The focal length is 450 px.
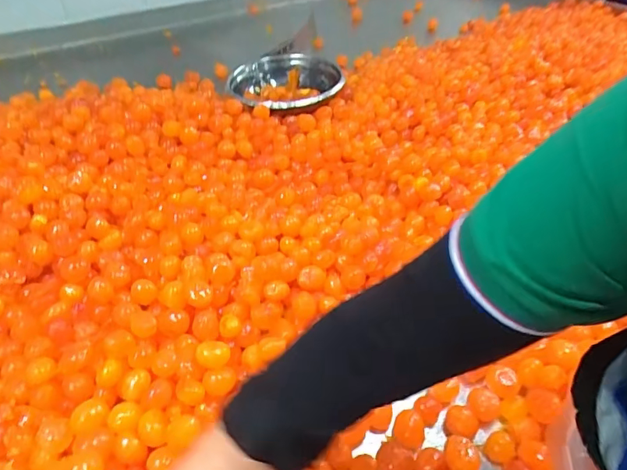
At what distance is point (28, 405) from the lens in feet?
1.41

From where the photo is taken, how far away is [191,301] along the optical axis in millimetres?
500

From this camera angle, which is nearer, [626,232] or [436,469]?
[626,232]

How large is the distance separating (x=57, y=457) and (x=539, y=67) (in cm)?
111.4

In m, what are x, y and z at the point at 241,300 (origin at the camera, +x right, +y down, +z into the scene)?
(-0.081, 0.074, 0.505)

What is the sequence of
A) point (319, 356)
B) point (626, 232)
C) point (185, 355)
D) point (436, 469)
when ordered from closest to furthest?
point (626, 232)
point (319, 356)
point (436, 469)
point (185, 355)

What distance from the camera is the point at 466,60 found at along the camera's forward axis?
103.3cm

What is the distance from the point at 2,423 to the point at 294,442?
11.81 inches

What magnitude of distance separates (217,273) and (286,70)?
608 mm

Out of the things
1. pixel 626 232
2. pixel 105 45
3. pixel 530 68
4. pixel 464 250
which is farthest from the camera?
pixel 105 45

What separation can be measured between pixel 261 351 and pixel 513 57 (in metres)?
0.91

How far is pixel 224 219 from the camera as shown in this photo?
1.981 feet

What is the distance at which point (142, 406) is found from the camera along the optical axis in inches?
16.31

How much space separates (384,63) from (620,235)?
0.92 meters

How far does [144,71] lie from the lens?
1.29m

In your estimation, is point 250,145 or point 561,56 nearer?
point 250,145

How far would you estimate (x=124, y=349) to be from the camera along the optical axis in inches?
18.10

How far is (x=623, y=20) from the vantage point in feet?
4.49

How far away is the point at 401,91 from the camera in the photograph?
2.956 ft

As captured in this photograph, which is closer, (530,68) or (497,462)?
(497,462)

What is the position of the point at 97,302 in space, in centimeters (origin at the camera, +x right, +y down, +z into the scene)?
(-24.3, 7.6, 50.5)

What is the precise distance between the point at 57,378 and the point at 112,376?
5.5cm

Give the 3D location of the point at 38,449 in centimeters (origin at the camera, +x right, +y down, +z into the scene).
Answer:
(-24.4, 19.1, 39.8)
